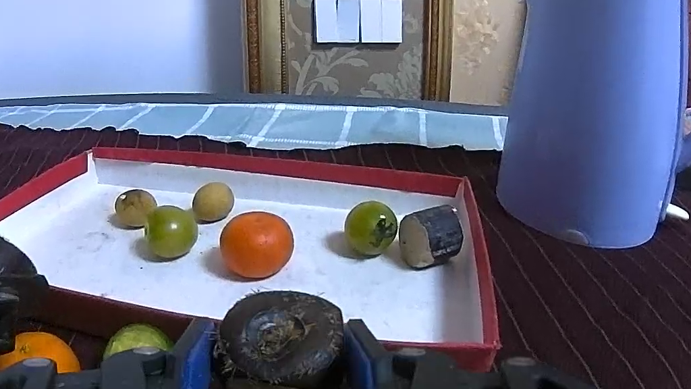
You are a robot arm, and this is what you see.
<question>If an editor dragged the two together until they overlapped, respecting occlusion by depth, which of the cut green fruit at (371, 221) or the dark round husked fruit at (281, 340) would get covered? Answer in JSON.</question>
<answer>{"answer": "the cut green fruit"}</answer>
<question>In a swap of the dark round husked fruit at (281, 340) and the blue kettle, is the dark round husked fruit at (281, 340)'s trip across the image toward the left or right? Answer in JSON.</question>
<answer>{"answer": "right"}</answer>
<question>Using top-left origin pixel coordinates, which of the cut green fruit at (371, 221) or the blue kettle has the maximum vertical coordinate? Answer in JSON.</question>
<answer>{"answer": "the cut green fruit"}</answer>
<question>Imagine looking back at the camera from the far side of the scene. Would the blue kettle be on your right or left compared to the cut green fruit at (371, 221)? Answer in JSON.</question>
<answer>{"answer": "left"}</answer>
